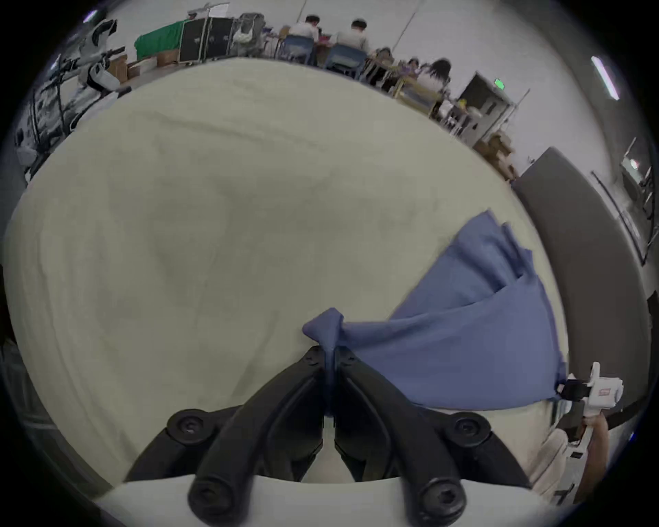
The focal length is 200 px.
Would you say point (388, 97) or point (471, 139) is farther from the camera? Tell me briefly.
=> Looks like point (471, 139).
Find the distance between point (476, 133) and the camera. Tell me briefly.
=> Around 157.8 inches.
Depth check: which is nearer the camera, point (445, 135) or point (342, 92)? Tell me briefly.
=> Point (342, 92), I think.
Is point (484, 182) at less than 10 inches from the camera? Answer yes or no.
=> No.
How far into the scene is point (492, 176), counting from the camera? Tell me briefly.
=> 28.6 inches from the camera.
